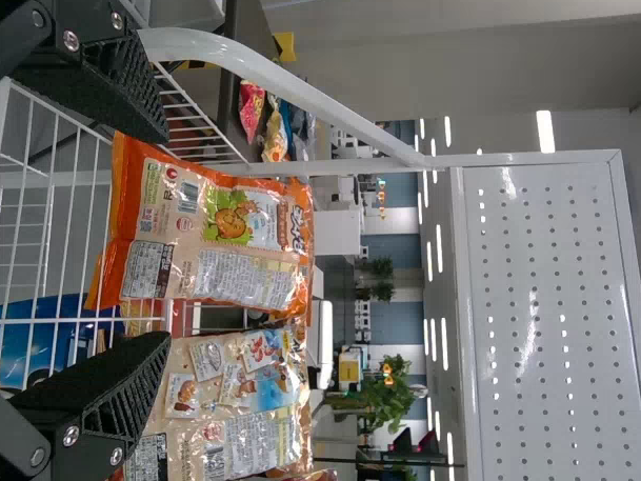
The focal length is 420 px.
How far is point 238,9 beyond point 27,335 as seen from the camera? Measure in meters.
0.911 metres.
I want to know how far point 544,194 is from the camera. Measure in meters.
0.464 metres.
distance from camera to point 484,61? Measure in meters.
1.988 metres.
